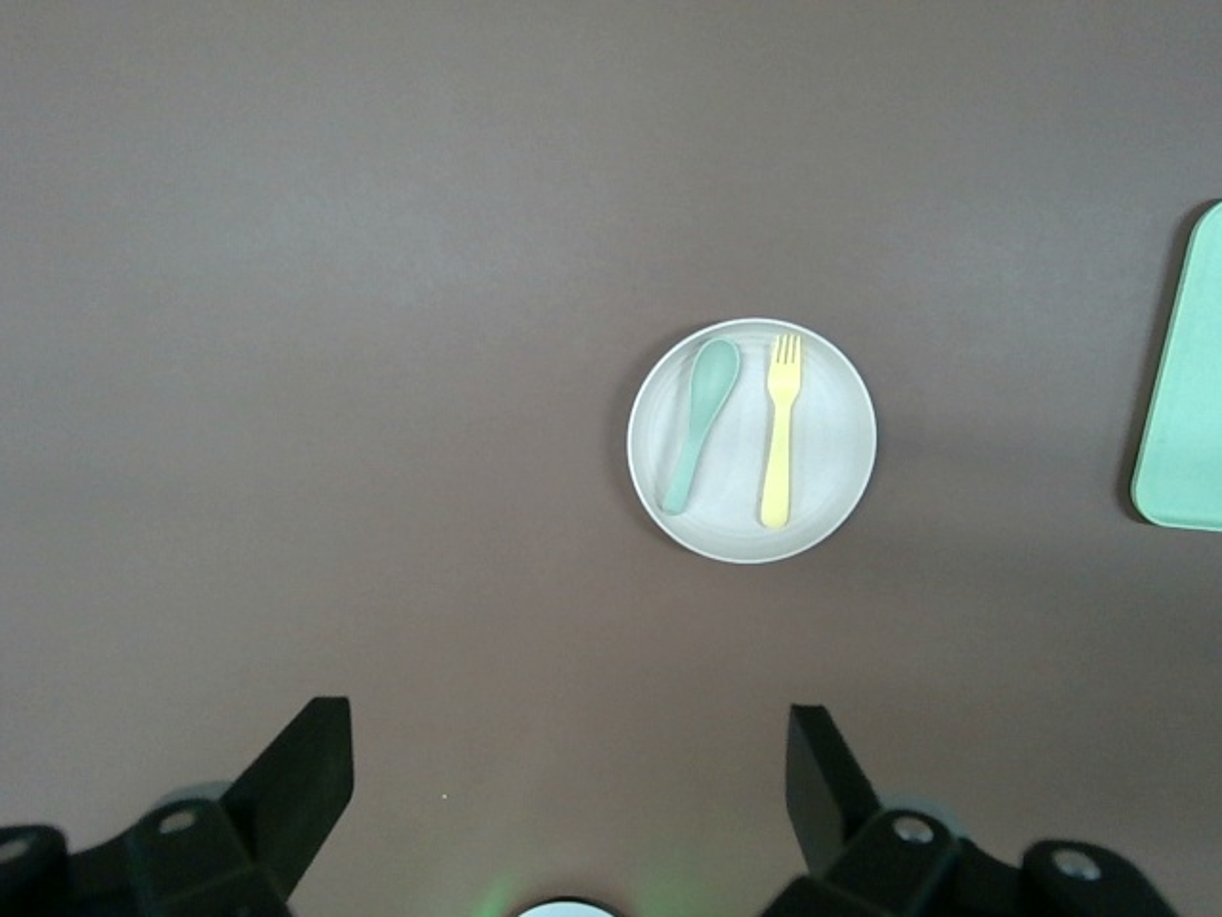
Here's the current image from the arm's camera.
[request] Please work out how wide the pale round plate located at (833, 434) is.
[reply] approx. 20.1 cm
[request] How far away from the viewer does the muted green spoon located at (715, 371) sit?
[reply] approx. 59.9 cm
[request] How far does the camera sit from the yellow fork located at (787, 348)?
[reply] approx. 59.7 cm
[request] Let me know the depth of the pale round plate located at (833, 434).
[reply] approx. 61.3 cm
